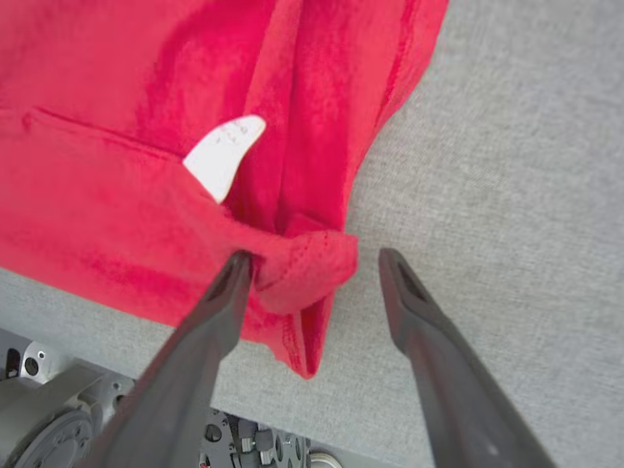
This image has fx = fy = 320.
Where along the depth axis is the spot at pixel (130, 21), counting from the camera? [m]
Approximately 0.131 m.
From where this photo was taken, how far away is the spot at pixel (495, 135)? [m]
0.130 m from the camera.
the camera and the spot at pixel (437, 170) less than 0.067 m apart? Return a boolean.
false
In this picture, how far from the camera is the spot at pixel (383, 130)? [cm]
That's 13.2 cm.
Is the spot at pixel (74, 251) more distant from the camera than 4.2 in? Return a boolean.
true
